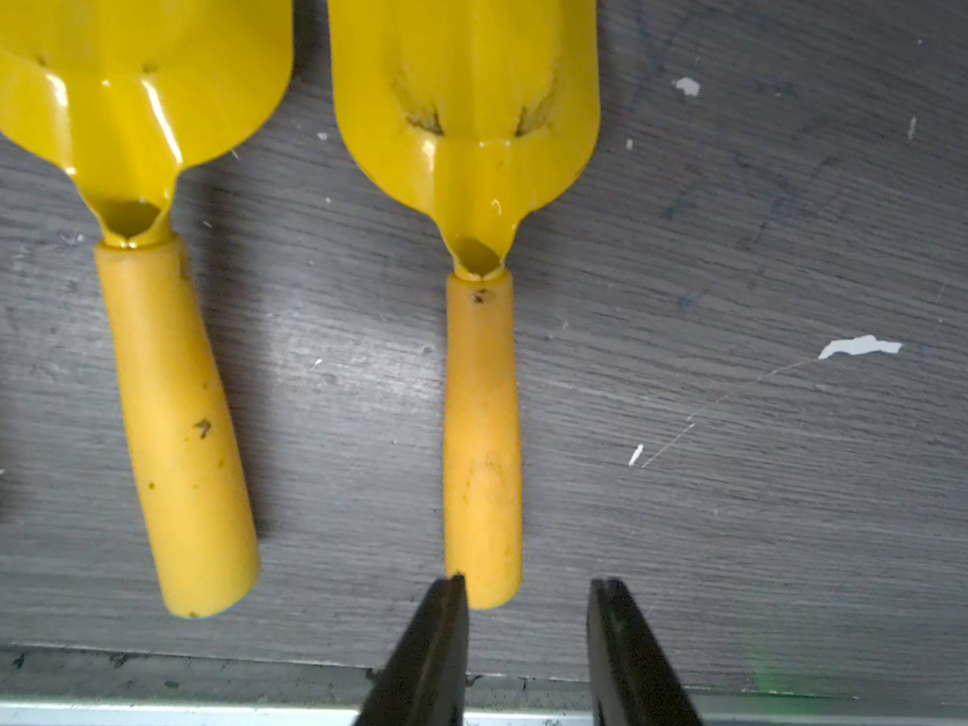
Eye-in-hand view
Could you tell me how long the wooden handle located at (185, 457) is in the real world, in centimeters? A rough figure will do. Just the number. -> 9
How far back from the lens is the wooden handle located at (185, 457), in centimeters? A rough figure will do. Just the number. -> 13
